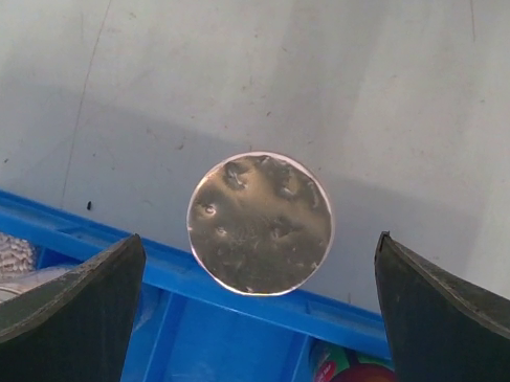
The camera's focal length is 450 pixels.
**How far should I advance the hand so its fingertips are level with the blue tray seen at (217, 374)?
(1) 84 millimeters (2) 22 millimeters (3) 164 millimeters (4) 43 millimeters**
(2) 22 millimeters

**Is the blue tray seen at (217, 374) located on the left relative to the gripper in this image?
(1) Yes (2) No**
(1) Yes

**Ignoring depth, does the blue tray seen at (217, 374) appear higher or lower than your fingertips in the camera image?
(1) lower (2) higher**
(1) lower

